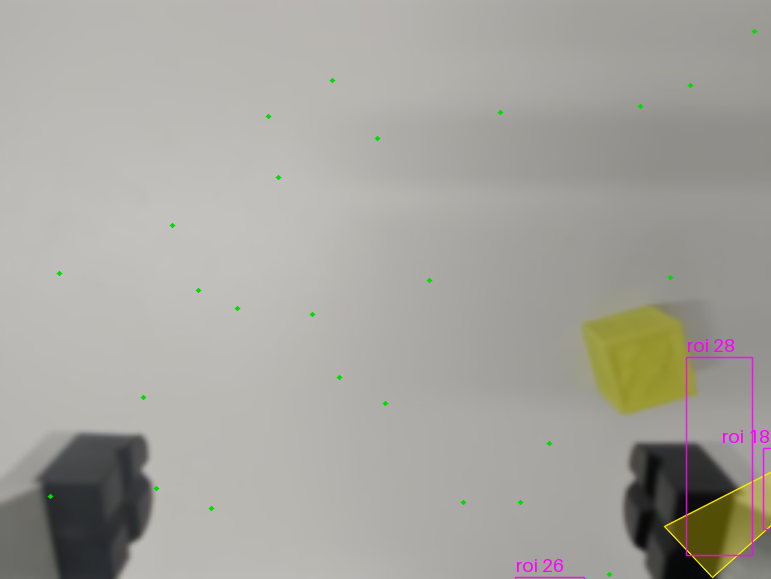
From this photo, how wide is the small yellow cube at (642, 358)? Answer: 6.5 centimeters
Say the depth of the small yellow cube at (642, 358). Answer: 42.2 centimeters
